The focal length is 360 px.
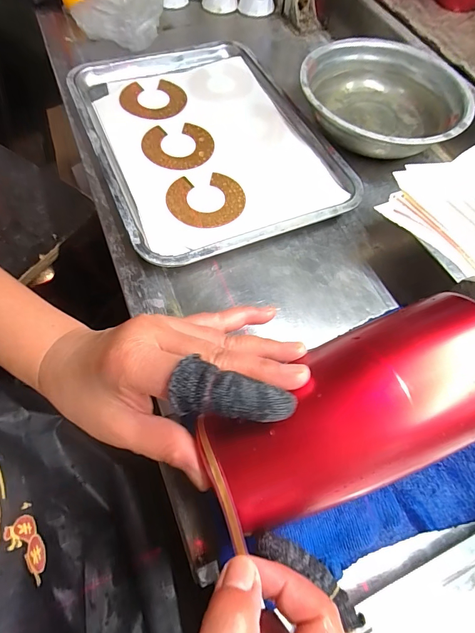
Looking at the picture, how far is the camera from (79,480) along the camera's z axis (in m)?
0.300

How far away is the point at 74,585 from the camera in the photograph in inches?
8.87

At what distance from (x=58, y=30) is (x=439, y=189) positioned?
1.929 ft

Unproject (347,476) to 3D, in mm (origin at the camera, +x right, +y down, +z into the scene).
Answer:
(57, 83, 189)

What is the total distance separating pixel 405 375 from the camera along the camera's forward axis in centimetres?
19.7

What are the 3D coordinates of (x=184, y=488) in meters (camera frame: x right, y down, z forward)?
(-0.037, 0.118, 0.247)

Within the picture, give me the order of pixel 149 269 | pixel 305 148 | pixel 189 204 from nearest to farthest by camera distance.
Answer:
pixel 149 269, pixel 189 204, pixel 305 148

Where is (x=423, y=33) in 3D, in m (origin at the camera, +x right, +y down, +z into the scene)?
(0.281, -0.428, 0.550)

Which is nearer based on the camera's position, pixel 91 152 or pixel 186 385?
pixel 186 385

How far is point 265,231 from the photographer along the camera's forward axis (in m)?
0.359

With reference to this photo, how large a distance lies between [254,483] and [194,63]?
1.805 ft

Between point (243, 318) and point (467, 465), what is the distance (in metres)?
0.214

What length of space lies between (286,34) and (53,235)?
49.3 cm

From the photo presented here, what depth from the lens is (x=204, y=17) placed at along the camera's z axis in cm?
60.3

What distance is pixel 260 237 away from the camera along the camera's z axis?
1.172ft

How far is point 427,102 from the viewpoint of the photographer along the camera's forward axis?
0.456 metres

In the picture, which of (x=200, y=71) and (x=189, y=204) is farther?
(x=200, y=71)

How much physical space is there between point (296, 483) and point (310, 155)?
0.378 metres

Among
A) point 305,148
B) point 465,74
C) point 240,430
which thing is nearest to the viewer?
point 240,430

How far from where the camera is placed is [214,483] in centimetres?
18.1

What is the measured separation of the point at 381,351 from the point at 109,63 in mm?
515

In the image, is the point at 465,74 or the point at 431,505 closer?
the point at 431,505

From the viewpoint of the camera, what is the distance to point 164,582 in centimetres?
28.9
